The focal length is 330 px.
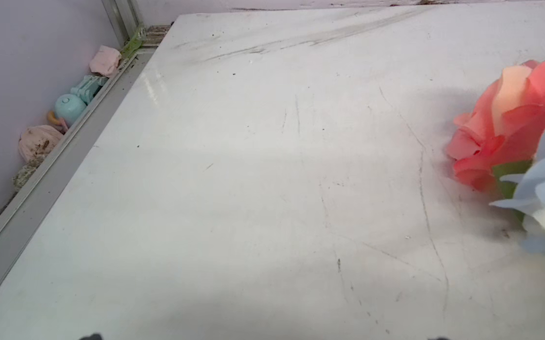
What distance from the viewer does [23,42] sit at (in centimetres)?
31.1

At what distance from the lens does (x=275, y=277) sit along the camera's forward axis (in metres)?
0.185

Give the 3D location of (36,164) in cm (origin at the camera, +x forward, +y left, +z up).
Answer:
(30.7, 22.2, 0.4)

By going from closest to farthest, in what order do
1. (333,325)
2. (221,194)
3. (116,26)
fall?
1. (333,325)
2. (221,194)
3. (116,26)

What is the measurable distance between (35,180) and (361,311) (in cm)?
27.4

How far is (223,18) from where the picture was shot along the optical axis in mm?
401

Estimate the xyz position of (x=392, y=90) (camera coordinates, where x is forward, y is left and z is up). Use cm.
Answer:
(28.1, -10.1, 6.3)

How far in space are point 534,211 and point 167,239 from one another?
0.630 feet

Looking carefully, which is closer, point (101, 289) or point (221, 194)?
point (101, 289)

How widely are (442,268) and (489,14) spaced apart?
0.292m

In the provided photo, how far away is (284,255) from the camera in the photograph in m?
0.193

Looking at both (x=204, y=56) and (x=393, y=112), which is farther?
(x=204, y=56)

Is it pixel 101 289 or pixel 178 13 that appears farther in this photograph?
pixel 178 13

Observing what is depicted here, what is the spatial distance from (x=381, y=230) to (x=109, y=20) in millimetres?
425

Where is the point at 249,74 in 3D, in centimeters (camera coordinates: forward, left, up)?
(31.9, 2.3, 8.7)

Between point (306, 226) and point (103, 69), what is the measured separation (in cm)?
33.1

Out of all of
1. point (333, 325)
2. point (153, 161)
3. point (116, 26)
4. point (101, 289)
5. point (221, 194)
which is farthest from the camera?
point (116, 26)

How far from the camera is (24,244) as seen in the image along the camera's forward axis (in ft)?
0.736

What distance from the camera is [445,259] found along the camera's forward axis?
182 millimetres

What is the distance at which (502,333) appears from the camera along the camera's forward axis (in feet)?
0.514

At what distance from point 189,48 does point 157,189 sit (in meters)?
0.189

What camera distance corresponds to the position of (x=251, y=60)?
1.098 feet

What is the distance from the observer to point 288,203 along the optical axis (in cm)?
21.7
